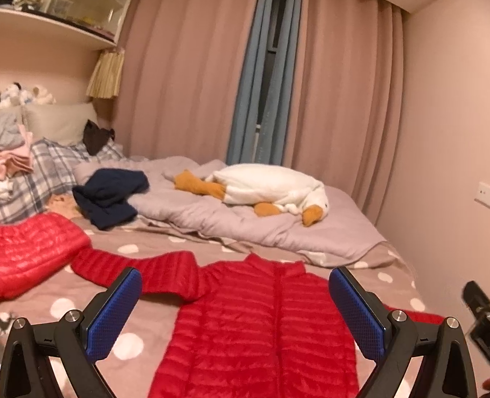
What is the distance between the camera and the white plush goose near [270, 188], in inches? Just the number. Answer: 37.3
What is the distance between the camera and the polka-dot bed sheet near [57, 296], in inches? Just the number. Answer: 13.9
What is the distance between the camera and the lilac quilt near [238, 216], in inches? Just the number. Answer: 31.6
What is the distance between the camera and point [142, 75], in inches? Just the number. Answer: 55.1
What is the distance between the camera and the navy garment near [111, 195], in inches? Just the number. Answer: 30.5
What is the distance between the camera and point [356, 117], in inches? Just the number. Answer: 53.6
